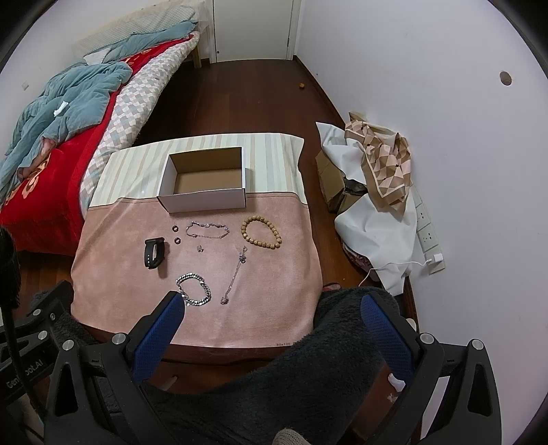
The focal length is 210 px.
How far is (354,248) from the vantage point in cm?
77.3

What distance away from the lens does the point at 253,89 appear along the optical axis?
1.452 m

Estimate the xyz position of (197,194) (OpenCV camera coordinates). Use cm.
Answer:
(-14.5, -7.5, 38.9)

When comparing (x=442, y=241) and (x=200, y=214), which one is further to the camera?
(x=442, y=241)

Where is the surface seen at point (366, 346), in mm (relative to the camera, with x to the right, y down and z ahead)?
(142, 172, 263)

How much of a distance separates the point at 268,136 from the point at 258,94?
118.1cm

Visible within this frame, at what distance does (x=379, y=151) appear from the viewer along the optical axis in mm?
755

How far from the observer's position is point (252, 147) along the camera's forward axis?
53.6 cm

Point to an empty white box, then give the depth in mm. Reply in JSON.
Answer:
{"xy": [209, 199], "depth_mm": 412}

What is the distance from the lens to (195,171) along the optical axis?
1.602 feet

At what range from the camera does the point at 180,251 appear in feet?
1.329

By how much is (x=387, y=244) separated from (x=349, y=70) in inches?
41.93

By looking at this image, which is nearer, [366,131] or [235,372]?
[235,372]

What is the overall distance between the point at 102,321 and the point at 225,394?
1.008ft

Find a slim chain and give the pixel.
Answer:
(235, 275)

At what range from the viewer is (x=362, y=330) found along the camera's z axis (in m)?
0.280

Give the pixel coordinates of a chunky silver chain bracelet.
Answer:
(193, 289)

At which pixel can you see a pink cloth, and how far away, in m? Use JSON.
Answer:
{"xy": [137, 283], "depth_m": 0.367}

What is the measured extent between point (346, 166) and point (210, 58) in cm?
210.9

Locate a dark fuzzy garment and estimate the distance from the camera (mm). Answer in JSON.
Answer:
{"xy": [291, 377], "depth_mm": 262}

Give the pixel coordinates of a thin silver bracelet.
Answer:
[207, 230]

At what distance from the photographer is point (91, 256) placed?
0.374m

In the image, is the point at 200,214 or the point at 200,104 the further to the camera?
the point at 200,104
